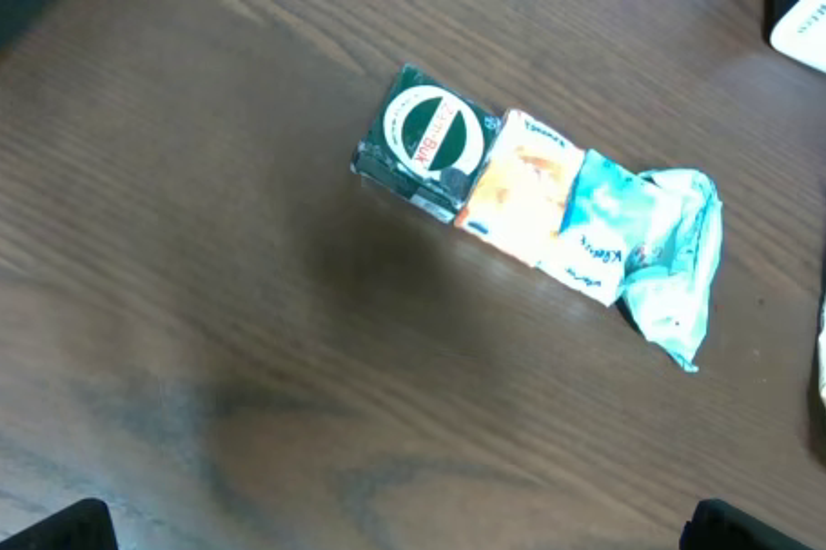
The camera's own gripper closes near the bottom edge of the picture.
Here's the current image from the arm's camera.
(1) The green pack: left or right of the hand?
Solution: right
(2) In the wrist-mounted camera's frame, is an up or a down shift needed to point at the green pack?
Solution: up
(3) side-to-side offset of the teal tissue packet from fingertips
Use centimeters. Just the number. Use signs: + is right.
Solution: 13.1
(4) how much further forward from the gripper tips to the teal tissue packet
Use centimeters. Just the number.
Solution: 23.6
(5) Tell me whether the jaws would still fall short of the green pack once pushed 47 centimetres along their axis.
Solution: no
